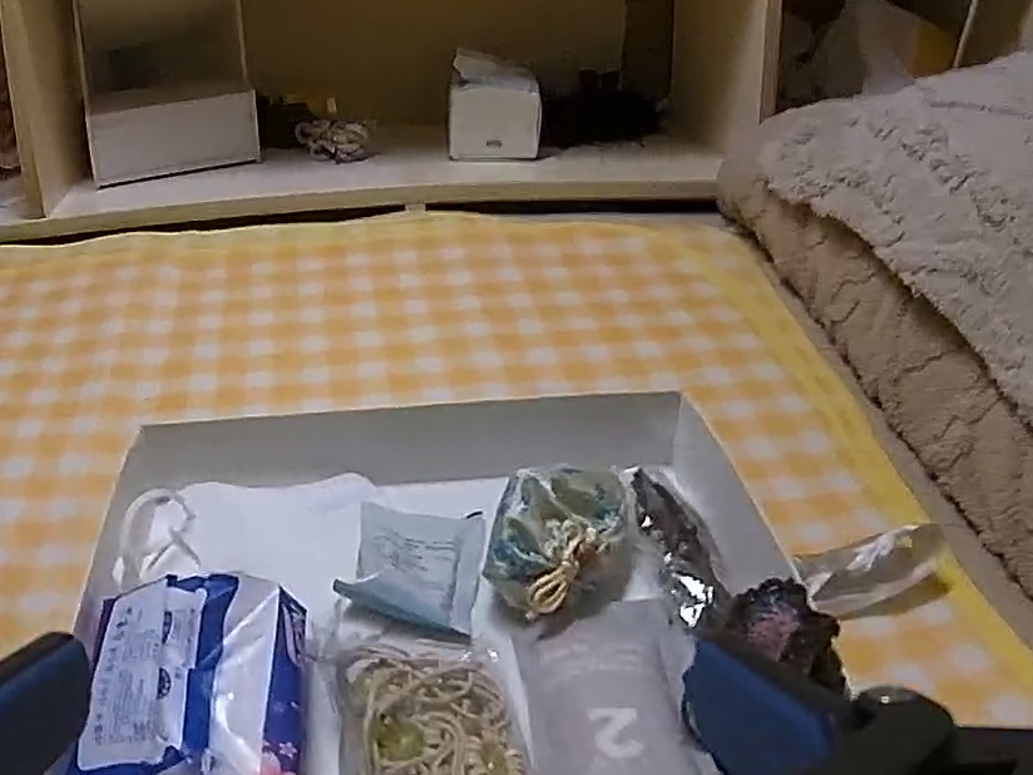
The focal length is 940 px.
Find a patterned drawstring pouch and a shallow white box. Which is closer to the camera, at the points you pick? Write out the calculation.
Patterned drawstring pouch: pixel (562, 531), depth ≈ 42.7 cm
Shallow white box: pixel (418, 418), depth ≈ 52.4 cm
Comparison: 42.7 < 52.4
Answer: patterned drawstring pouch
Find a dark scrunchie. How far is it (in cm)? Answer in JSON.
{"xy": [781, 625], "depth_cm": 34.5}
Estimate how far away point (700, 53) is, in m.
0.942
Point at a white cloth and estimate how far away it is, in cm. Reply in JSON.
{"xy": [255, 518], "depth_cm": 51.5}
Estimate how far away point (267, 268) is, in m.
0.757
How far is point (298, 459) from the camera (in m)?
0.528
